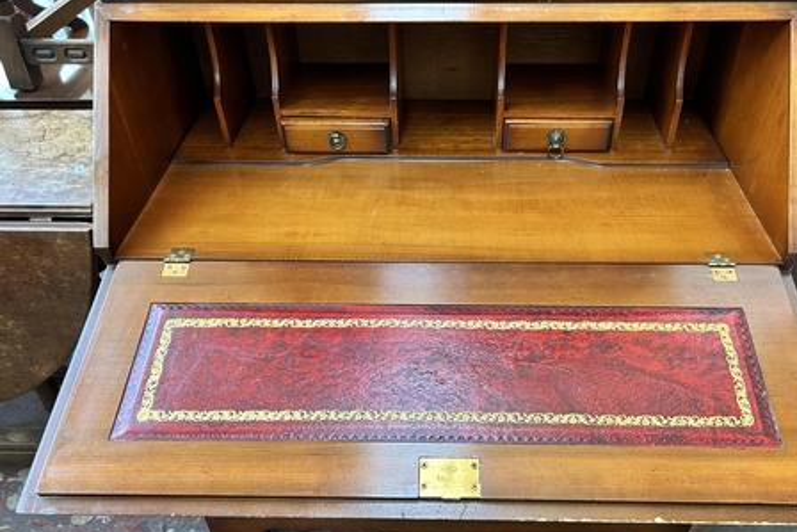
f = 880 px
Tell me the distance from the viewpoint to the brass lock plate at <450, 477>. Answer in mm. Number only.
827
